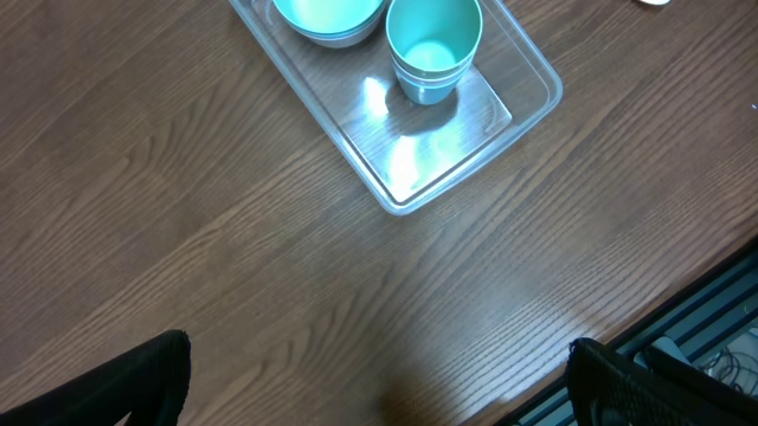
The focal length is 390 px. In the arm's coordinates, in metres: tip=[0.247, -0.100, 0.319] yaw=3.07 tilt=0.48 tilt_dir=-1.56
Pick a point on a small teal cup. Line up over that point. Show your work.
Small teal cup: pixel (435, 27)
Where the gripper would land: (392, 251)
Gap right in the picture: about 0.038 m
Gap up in the picture: about 0.213 m
Picture right, in the arm's axes = (cos(yaw), sin(yaw)) = (cos(3.07), sin(3.07)) = (-0.997, 0.072)
Picture up, in the arm's axes = (-sin(yaw), cos(yaw)) = (-0.072, -0.997)
Move = gap right * picture right + gap up * picture up = 0.038 * (-0.997, 0.072) + 0.213 * (-0.072, -0.997) = (-0.053, -0.210) m
Goal = tip + move = (0.247, -0.100) + (-0.053, -0.210) = (0.194, -0.310) m
Distance to move = sqrt((-0.053)^2 + (-0.210)^2) = 0.217 m
Lined up before the move (within 0.02 m)? 0.217 >= 0.02, so no
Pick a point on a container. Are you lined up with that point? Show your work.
Container: pixel (415, 147)
Where the gripper would land: (392, 251)
Gap right in the picture: about 0.024 m
Gap up in the picture: about 0.115 m
Picture right, in the arm's axes = (cos(yaw), sin(yaw)) = (cos(3.07), sin(3.07)) = (-0.997, 0.072)
Picture up, in the arm's axes = (-sin(yaw), cos(yaw)) = (-0.072, -0.997)
Move = gap right * picture right + gap up * picture up = 0.024 * (-0.997, 0.072) + 0.115 * (-0.072, -0.997) = (-0.032, -0.113) m
Goal = tip + move = (0.247, -0.100) + (-0.032, -0.113) = (0.215, -0.213) m
Distance to move = sqrt((-0.032)^2 + (-0.113)^2) = 0.117 m
Lined up (within 0.02 m)? 0.117 >= 0.02, so no
